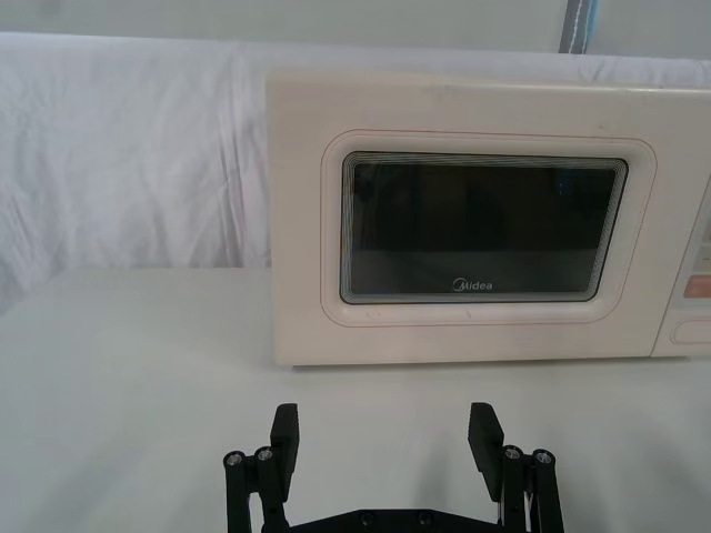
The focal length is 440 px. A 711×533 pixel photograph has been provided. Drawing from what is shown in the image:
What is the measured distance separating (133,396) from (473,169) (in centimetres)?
33.5

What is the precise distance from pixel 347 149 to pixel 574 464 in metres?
0.28

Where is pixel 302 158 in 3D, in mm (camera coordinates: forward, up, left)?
(312, 78, 40)

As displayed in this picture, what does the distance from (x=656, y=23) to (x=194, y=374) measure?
41.71 inches

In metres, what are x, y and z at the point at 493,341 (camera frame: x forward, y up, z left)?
(0.393, -0.066, -0.121)

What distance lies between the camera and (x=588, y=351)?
0.41 metres

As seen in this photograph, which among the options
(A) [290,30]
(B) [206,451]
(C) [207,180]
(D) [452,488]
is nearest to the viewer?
(D) [452,488]

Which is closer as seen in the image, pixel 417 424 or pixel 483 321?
pixel 417 424

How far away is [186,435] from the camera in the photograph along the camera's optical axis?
1.088 feet

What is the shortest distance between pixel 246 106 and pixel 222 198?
13.9 centimetres

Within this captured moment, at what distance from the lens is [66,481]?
0.29m

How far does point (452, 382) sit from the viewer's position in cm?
39.0

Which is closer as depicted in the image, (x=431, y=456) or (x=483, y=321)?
(x=431, y=456)

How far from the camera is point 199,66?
0.59 m

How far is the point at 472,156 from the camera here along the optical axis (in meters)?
0.33

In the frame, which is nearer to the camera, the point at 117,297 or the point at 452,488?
the point at 452,488

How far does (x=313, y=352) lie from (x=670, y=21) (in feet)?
3.28

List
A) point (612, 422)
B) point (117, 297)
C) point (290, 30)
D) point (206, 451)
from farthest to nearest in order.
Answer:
1. point (290, 30)
2. point (117, 297)
3. point (612, 422)
4. point (206, 451)

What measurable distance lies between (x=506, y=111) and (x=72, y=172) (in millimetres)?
608

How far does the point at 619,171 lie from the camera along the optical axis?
344mm

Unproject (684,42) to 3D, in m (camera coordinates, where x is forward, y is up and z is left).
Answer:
(0.889, 0.458, -0.664)

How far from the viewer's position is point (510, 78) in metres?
0.32

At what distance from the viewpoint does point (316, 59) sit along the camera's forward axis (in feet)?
2.00
